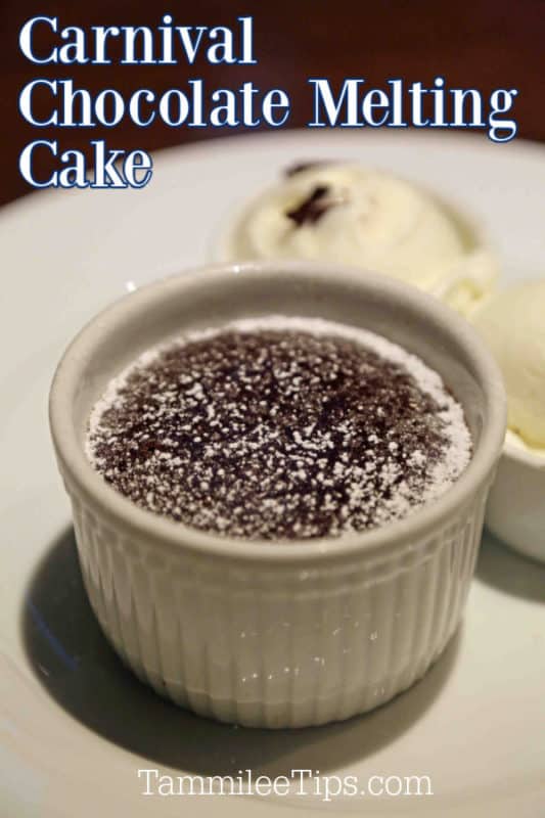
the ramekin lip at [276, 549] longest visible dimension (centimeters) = 8.4
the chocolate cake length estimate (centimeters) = 7.5
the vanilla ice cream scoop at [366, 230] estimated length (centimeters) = 6.7
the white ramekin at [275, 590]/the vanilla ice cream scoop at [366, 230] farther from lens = vanilla ice cream scoop
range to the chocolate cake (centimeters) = 29.3
